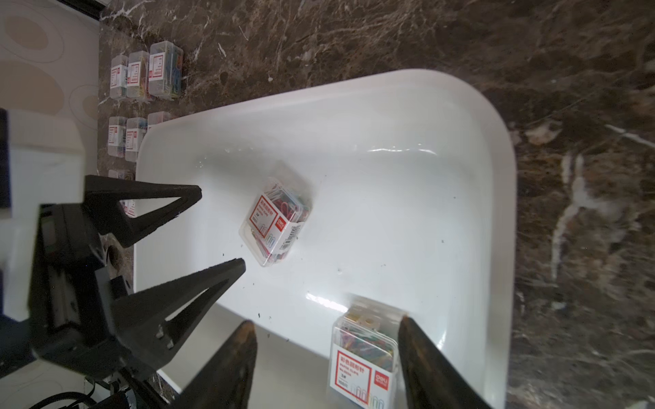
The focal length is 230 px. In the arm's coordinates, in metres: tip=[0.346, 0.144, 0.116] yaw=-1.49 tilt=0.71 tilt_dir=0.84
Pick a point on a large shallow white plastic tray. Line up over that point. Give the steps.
Large shallow white plastic tray: at (396, 144)
Spot straight below the gripper: (393, 275)
Error right in the image ≈ 0.004 m
Error up in the image ≈ 0.096 m
Image right, in the arm's axes = (cos(yaw), sin(yaw)) = (cos(-1.49), sin(-1.49)) = (0.081, -0.997)
Image up, in the arm's axes = (-sin(yaw), cos(yaw)) = (0.997, 0.081)
Move = error right · image right + error up · image up = 0.004 · (0.081, -0.997) + 0.096 · (0.997, 0.081) = (0.096, 0.004) m
New position = tip + move = (0.346, 0.144) + (0.096, 0.004) = (0.442, 0.148) m
Length of the move = √(0.096² + 0.004²) = 0.096 m
Lined up before moving (within 0.02 m)? 0.096 ≥ 0.02, so no
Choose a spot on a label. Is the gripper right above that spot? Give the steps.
Label: at (358, 379)
Spot straight below the gripper: (393, 275)
Error right in the image ≈ -0.021 m
Error up in the image ≈ -0.071 m
Image right, in the arm's axes = (cos(yaw), sin(yaw)) = (cos(-1.49), sin(-1.49)) = (0.081, -0.997)
Image up, in the arm's axes = (-sin(yaw), cos(yaw)) = (0.997, 0.081)
Move = error right · image right + error up · image up = -0.021 · (0.081, -0.997) + (-0.071) · (0.997, 0.081) = (-0.072, 0.015) m
New position = tip + move = (0.346, 0.144) + (-0.072, 0.015) = (0.274, 0.159) m
Length of the move = √((-0.072)² + 0.015²) = 0.074 m
Lined up (within 0.02 m)? 0.074 ≥ 0.02, so no
